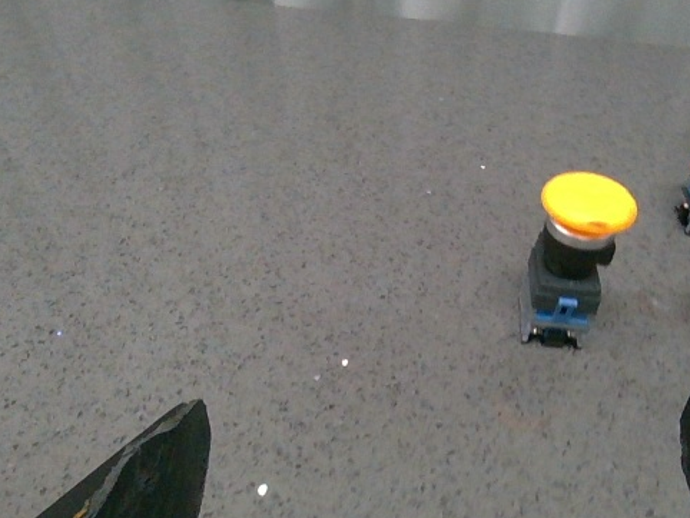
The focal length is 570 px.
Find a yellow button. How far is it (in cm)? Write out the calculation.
Location: (586, 202)
Endpoints: (543, 204), (636, 204)
Size in the image = 636 - 543 = 93 px
Actual size ~ 3.9 cm
Depth = focal length * actual size / size in the image = 570 * 3.9 / 93 = 23.9 cm
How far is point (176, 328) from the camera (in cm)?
28.2
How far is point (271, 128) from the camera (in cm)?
46.2
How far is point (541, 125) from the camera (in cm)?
48.2
